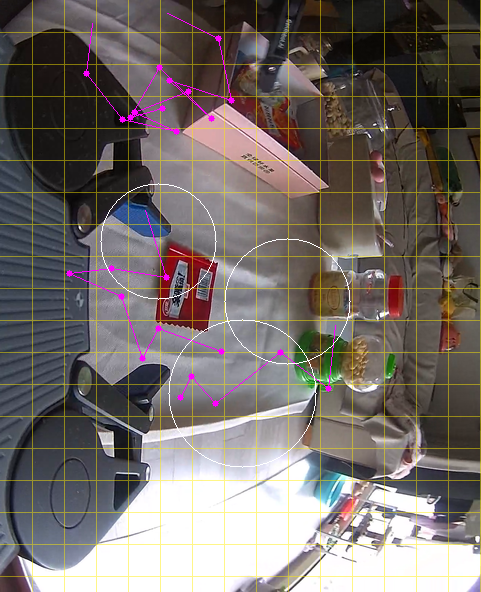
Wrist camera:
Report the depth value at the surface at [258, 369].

0.350 metres.

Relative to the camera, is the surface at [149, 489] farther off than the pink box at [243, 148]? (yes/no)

yes

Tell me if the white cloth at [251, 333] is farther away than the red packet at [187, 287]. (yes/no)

yes

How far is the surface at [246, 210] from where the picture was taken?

Close to 0.330 metres.

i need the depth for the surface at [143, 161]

Around 0.228 metres.

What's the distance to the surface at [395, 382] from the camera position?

About 1.406 metres from the camera.

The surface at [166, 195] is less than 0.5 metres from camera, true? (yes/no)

yes

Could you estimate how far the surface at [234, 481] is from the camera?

1.103 metres, roughly.

